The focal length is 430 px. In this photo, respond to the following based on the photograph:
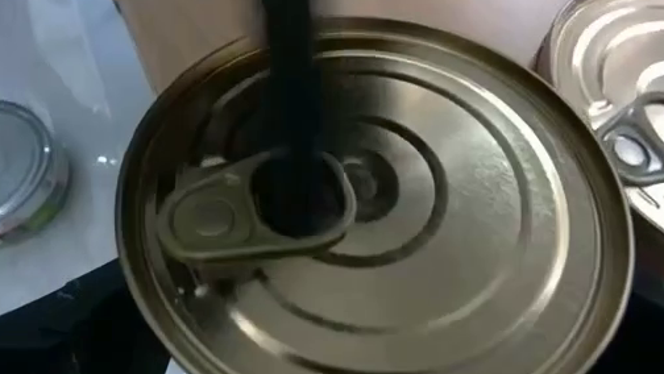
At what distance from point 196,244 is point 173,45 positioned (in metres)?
0.101

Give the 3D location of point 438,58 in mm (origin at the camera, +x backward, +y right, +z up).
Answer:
(-96, 24, 29)

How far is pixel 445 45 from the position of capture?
0.097m

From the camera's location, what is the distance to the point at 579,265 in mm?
77

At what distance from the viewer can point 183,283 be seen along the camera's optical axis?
0.075 m

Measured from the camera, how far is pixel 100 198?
274mm

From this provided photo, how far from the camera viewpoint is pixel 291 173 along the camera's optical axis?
0.268ft

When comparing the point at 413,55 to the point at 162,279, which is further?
the point at 413,55

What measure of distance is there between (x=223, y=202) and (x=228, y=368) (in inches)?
1.10

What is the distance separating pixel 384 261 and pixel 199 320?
1.33 inches

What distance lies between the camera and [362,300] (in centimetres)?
7.6

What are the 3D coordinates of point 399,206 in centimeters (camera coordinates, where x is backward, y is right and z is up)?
(-8.5, 1.3, -0.4)

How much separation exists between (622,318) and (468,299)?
0.079 feet

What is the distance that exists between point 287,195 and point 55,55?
325 mm

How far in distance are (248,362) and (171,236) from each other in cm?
2.5

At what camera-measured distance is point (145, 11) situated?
15.4 centimetres

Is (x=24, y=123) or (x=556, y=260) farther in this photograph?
(x=24, y=123)

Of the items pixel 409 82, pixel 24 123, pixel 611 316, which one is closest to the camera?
pixel 611 316

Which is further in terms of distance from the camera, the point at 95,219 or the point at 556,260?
the point at 95,219

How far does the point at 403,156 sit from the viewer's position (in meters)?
0.089

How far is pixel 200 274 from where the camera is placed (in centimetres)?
7.6

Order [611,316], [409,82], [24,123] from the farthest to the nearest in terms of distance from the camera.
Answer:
[24,123], [409,82], [611,316]

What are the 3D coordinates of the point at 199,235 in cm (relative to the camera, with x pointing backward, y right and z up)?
(-7.5, -2.3, -0.8)
